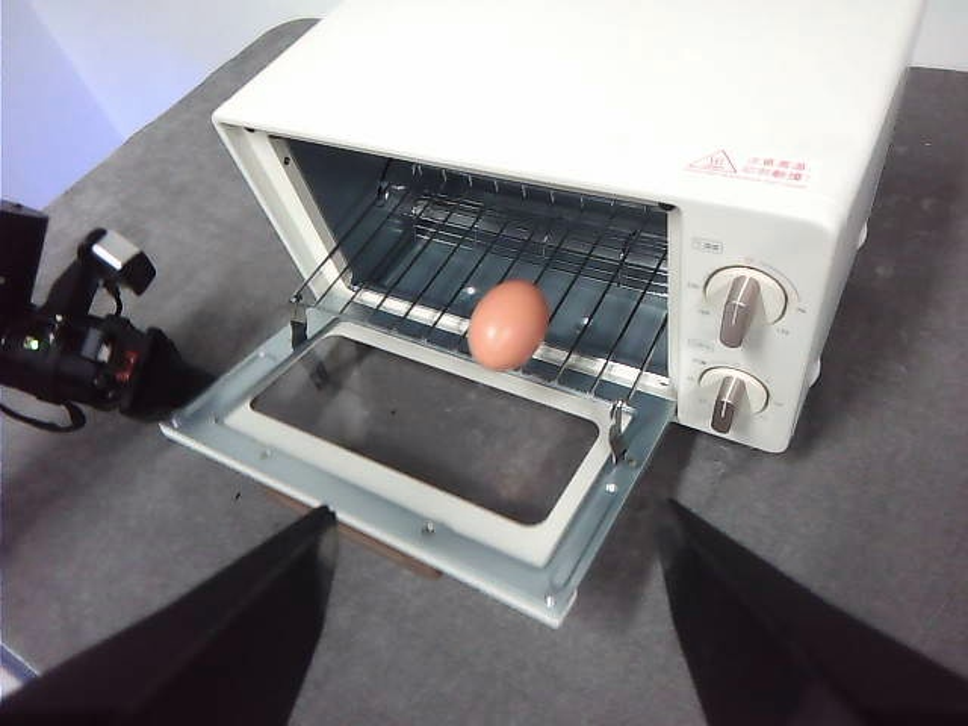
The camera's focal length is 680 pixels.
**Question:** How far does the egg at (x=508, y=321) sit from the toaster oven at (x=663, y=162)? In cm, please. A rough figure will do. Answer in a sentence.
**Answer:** A string stretched from the toaster oven at (x=663, y=162) to the egg at (x=508, y=321) would measure 12 cm.

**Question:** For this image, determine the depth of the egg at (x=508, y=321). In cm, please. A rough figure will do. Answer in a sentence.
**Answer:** From where the picture was taken, the egg at (x=508, y=321) is about 37 cm away.

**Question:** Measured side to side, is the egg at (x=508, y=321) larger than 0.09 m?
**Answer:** no

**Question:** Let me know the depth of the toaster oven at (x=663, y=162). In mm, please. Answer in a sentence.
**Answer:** The toaster oven at (x=663, y=162) has a depth from the camera of 306 mm.

